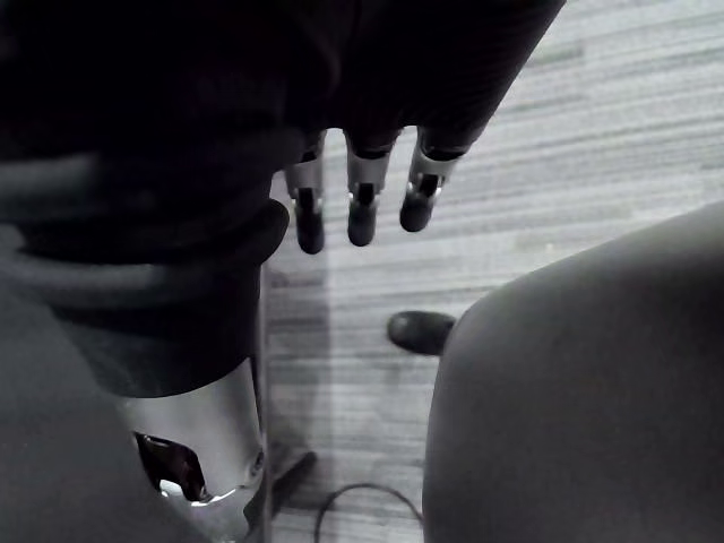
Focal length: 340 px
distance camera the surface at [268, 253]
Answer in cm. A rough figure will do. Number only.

7

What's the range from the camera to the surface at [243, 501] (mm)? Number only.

93

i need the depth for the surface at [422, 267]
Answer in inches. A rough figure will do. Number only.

22

